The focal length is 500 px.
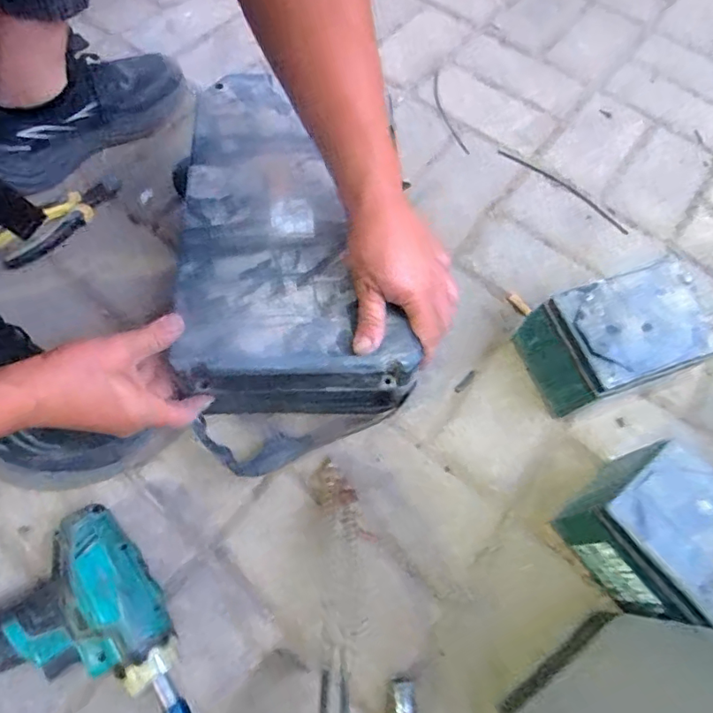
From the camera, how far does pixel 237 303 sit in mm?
421

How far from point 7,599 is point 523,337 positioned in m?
0.524

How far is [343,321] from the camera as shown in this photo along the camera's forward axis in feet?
1.376

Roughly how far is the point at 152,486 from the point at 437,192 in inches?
18.61

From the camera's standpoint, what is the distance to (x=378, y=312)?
40.2cm

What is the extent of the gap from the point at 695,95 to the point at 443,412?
0.657 meters

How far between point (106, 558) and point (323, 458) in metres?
0.195

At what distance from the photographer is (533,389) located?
0.539 metres

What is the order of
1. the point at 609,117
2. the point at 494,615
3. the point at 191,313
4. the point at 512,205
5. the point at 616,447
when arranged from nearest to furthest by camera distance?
the point at 191,313
the point at 494,615
the point at 616,447
the point at 512,205
the point at 609,117

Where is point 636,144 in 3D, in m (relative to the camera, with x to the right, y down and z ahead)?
(0.394, -0.300, 0.695)

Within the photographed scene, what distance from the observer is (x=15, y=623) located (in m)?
0.383

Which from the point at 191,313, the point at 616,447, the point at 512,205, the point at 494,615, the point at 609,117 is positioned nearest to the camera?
the point at 191,313

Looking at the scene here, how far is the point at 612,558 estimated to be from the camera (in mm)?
425

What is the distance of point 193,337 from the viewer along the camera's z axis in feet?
1.319

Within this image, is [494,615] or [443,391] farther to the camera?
[443,391]

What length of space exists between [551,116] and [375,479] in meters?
0.560

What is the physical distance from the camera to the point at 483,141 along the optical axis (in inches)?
26.54

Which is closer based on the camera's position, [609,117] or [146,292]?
[146,292]

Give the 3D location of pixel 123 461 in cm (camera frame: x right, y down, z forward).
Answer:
(-21.0, 9.4, 45.4)

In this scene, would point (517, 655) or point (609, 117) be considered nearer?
point (517, 655)

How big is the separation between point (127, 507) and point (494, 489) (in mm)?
341

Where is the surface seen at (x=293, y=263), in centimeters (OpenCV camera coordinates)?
(-5.6, -8.3, 43.9)

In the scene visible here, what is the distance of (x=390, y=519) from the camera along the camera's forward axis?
48.1 centimetres
